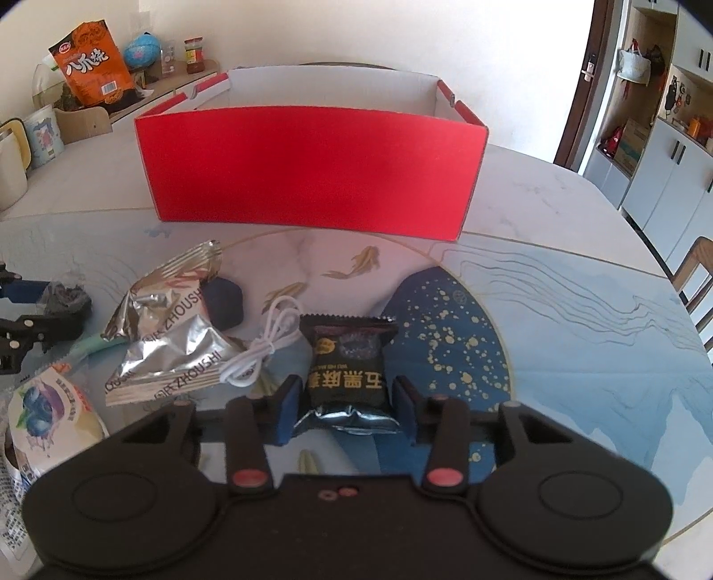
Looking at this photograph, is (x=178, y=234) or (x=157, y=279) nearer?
(x=157, y=279)

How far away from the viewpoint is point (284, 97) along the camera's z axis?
0.367 metres

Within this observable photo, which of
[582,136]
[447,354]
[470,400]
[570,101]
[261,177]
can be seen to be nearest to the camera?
[470,400]

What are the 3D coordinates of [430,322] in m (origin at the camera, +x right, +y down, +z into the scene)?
(0.055, 0.012, 0.220)

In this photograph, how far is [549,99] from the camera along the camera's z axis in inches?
34.18

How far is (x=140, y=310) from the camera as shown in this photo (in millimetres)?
154

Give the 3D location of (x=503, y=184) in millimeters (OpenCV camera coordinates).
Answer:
(201, -157, 380)

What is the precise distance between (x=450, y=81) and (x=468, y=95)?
0.080 metres

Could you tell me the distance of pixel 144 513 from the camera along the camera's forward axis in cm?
4.0

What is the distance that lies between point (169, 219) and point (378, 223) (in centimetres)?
19.9

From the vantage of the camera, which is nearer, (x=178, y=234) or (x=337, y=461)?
(x=337, y=461)

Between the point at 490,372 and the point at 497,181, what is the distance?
0.976 ft

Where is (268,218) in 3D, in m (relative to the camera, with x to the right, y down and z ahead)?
(-0.071, -0.076, 0.277)

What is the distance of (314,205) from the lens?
264mm

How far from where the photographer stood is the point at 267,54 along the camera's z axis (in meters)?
0.891

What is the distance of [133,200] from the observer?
31.0 centimetres

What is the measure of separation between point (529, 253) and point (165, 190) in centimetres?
34.5

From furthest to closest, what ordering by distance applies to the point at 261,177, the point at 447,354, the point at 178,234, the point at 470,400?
1. the point at 178,234
2. the point at 261,177
3. the point at 447,354
4. the point at 470,400

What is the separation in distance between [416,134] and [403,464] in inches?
8.18

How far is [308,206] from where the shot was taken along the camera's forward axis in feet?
0.867

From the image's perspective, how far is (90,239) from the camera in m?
0.264

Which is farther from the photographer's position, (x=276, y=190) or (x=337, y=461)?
(x=276, y=190)

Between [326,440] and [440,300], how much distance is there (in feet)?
0.424
